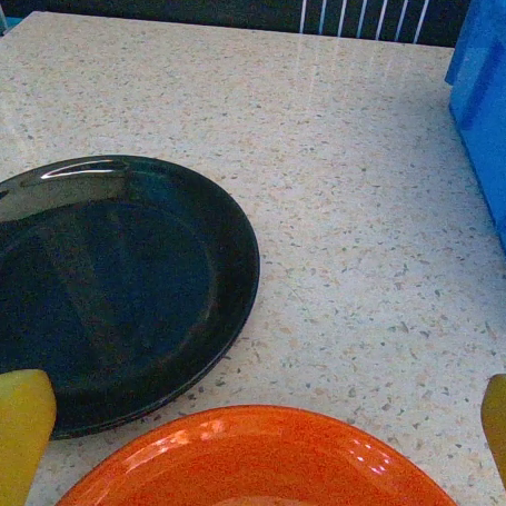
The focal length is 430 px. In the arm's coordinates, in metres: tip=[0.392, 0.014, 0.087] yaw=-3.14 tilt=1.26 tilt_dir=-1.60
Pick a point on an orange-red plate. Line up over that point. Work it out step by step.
Orange-red plate: at (260, 460)
Where the gripper would land: (251, 486)
Gap right in the image: about 0.003 m
Gap up in the image: about 0.007 m
Image right, in the arm's axes = (cos(yaw), sin(yaw)) = (cos(-3.14), sin(-3.14)) = (-1.000, -0.002)
Image up, in the arm's axes = (-sin(yaw), cos(yaw)) = (0.002, -1.000)
Move = gap right * image right + gap up * image up = 0.003 * (-1.000, -0.002) + 0.007 * (0.002, -1.000) = (-0.003, -0.007) m
New position = tip + move = (0.392, 0.014) + (-0.003, -0.007) = (0.389, 0.007) m
Length of the move = sqrt((-0.003)^2 + (-0.007)^2) = 0.008 m
Lined up to begin with (within 0.02 m)? 0.008 < 0.02, so yes
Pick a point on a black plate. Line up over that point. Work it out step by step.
Black plate: at (71, 284)
Where the gripper would land: (251, 486)
Gap right in the image: about -0.085 m
Gap up in the image: about 0.083 m
Image right, in the arm's axes = (cos(yaw), sin(yaw)) = (cos(-3.14), sin(-3.14)) = (-1.000, -0.002)
Image up, in the arm's axes = (-sin(yaw), cos(yaw)) = (0.002, -1.000)
Move = gap right * image right + gap up * image up = -0.085 * (-1.000, -0.002) + 0.083 * (0.002, -1.000) = (0.085, -0.083) m
New position = tip + move = (0.392, 0.014) + (0.085, -0.083) = (0.477, -0.069) m
Length of the move = sqrt(0.085^2 + (-0.083)^2) = 0.119 m
Lined up to begin with (within 0.02 m)? 0.119 >= 0.02, so no
